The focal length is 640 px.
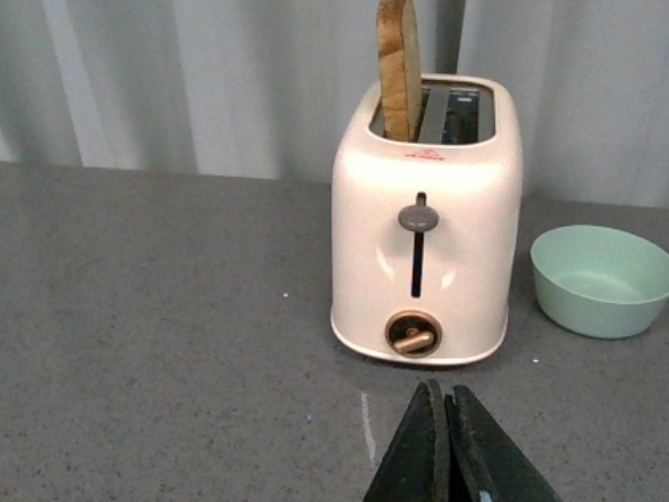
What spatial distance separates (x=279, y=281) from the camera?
58.0 centimetres

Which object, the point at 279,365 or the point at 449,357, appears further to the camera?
the point at 279,365

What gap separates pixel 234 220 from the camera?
69.0cm

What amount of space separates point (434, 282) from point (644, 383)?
0.591 ft

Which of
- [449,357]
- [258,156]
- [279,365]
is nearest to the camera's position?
[449,357]

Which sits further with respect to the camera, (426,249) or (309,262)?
(309,262)

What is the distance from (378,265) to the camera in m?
0.419

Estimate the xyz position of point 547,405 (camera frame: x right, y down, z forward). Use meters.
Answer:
(0.148, 0.107, 0.428)

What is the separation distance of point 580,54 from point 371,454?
0.456m

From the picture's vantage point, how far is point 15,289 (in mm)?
579

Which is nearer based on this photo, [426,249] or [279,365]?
[426,249]

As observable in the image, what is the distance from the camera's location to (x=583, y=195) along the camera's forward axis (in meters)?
0.709

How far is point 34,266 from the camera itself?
612 millimetres

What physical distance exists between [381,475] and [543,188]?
68.7 cm

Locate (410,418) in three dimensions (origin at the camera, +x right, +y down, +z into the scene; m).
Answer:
(0.010, 0.023, 0.086)

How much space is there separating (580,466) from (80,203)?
59.5 centimetres

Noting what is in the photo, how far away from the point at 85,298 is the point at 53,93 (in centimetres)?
32.7

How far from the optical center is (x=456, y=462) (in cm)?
8.0

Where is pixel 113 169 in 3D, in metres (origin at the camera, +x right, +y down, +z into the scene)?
(-0.274, -0.101, 0.819)

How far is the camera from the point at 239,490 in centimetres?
37.6

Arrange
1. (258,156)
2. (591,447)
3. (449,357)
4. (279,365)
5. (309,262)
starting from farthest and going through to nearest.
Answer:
1. (258,156)
2. (309,262)
3. (279,365)
4. (449,357)
5. (591,447)

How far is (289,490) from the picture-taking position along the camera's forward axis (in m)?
0.374

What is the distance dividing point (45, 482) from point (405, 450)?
0.375 metres
